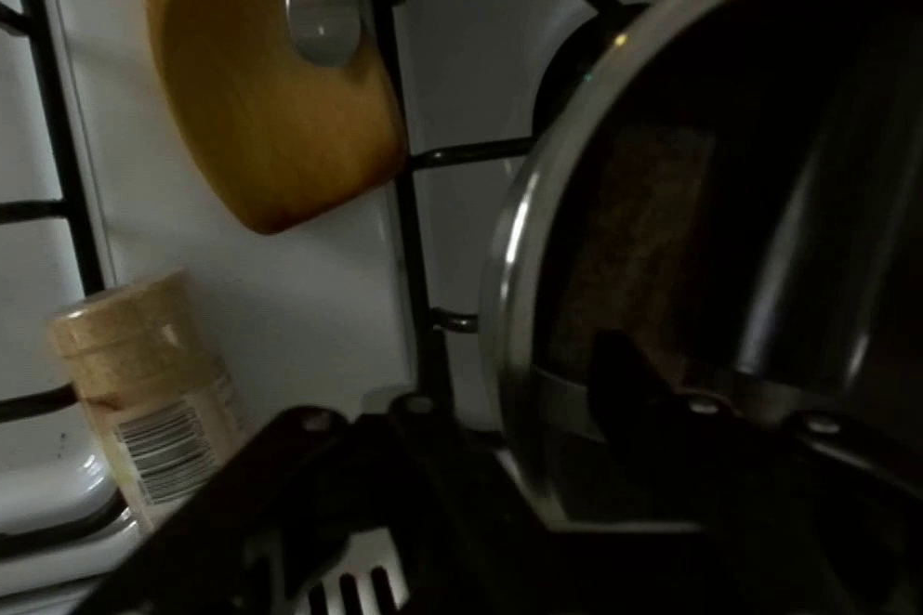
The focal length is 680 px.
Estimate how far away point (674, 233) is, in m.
0.189
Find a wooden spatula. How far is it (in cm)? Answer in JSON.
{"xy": [277, 150], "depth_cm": 22.4}
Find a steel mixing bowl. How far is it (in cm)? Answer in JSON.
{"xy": [528, 233], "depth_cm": 13.1}
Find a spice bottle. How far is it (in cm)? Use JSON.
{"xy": [164, 426], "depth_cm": 19.6}
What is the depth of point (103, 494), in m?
0.247
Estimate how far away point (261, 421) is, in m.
0.249
